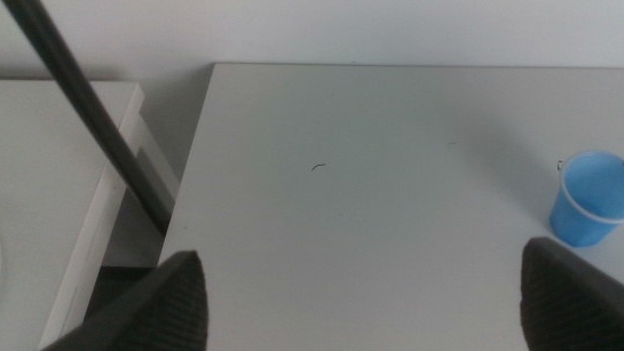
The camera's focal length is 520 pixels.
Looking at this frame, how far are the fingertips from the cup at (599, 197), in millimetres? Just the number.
427
